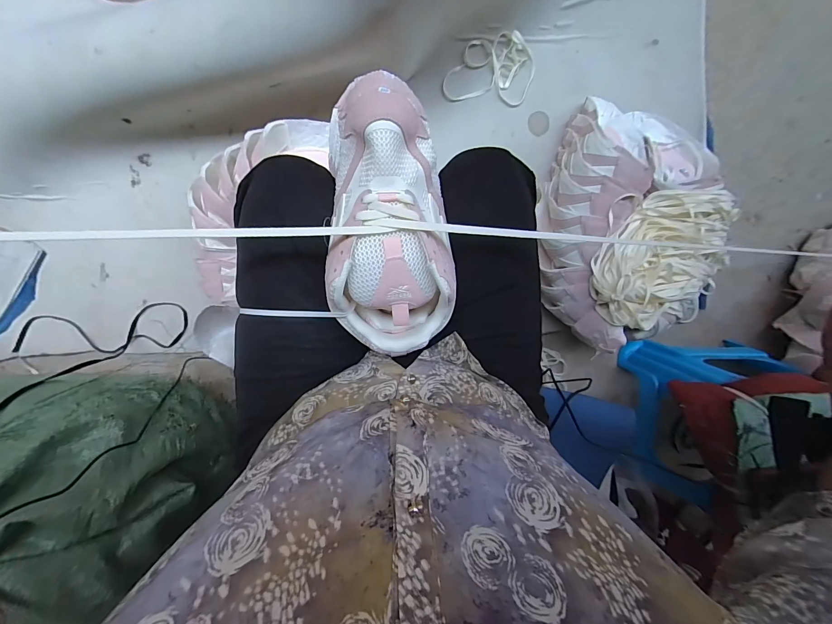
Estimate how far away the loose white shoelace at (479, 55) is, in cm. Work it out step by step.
Edge pixels: (445, 74), (534, 74)
Real size ≈ 18.4 cm
Apparent size = 534 - 445 = 89 px
Focal length ≈ 350 px
Depth = focal length · real size / apparent size = 350 · 18.4 / 89 = 72.4 cm
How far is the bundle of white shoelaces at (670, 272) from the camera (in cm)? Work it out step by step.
Edge pixels: (590, 262), (727, 261)
Real size ≈ 24.4 cm
Apparent size = √((727 - 590)² + (262 - 261)²) = 137 px
Depth = focal length · real size / apparent size = 350 · 24.4 / 137 = 62.3 cm
